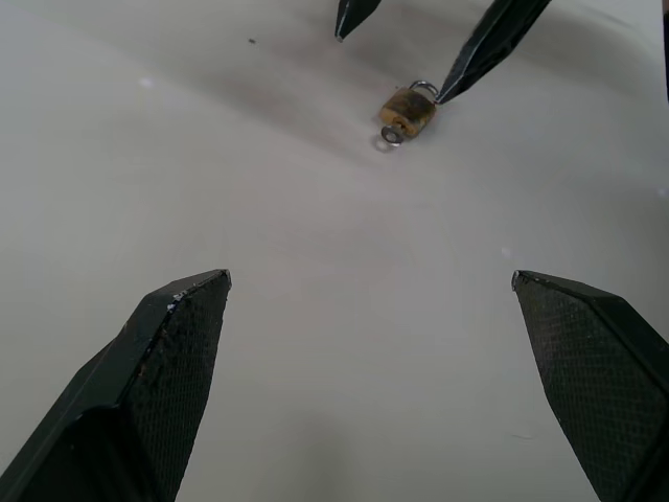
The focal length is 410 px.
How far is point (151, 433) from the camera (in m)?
0.06
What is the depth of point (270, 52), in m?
0.22
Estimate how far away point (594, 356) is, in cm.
7.1
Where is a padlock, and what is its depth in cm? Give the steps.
Location: (408, 111)
Endpoints: (391, 97), (424, 127)
Size in the image = √((424 − 391)² + (127 − 97)²) = 45 px
Real size ≈ 2.3 cm
Depth = focal length × real size ÷ size in the image = 410 × 2.3 ÷ 45 = 21.0 cm
